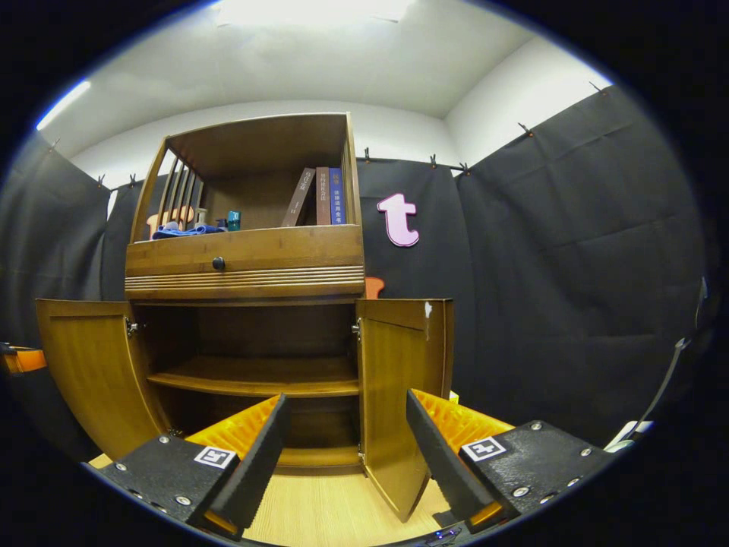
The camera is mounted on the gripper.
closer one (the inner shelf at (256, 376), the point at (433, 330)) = the point at (433, 330)
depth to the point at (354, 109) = 80.2 in
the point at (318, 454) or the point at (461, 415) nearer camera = the point at (461, 415)
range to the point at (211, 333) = 29.7 in
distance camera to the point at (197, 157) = 25.2 in
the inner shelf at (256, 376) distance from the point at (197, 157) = 34.4 in
